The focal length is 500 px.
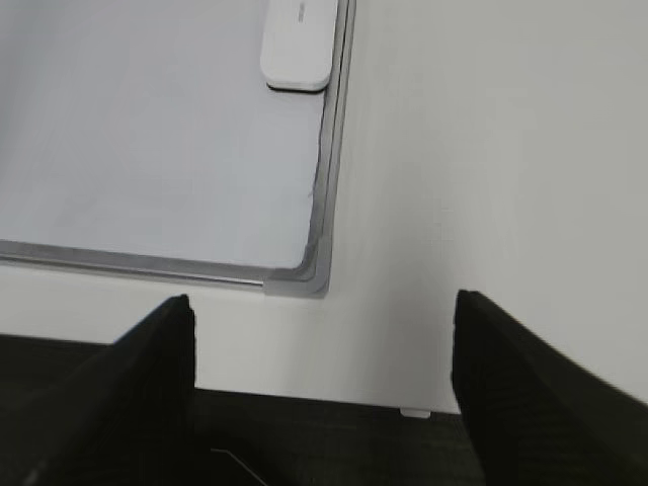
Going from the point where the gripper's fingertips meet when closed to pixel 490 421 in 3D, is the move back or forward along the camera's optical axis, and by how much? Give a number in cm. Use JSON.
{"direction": "back", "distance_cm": 2.3}

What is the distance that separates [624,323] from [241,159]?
1.025ft

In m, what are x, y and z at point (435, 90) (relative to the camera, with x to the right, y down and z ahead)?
(0.096, -0.117, 0.436)

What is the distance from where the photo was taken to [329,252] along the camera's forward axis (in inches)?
14.53

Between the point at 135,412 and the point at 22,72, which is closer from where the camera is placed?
the point at 135,412

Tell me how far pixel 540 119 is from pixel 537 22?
0.348 ft

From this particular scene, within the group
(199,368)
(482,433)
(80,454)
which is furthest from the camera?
(199,368)

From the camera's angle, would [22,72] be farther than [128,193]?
Yes

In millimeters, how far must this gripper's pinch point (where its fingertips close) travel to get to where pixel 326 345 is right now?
242

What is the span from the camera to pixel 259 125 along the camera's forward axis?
1.366 feet

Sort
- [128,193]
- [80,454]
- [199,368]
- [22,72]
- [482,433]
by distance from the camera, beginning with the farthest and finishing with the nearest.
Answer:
[22,72]
[128,193]
[199,368]
[482,433]
[80,454]

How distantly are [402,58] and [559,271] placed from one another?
0.226m

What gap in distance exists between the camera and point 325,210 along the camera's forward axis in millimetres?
387

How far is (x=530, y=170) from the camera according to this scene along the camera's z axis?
406mm

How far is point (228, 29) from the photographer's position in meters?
0.455

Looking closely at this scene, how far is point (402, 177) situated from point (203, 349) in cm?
20.3

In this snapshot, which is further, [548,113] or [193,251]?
[548,113]

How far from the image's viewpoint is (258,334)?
14.09 inches

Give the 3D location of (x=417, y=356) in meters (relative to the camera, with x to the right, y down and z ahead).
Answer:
(0.065, 0.094, 0.352)

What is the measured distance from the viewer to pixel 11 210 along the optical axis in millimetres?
388

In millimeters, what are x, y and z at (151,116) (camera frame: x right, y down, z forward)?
(-147, -91, 419)

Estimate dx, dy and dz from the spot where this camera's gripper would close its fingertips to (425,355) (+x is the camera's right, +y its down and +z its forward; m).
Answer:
(0.072, 0.067, 0.232)

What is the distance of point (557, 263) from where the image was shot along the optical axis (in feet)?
1.237

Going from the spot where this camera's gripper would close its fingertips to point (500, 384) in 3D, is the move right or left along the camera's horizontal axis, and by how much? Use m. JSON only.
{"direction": "right", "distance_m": 0.033}

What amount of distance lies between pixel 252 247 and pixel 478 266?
171mm

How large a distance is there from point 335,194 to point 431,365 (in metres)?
0.148

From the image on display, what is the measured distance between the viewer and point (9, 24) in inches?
18.03
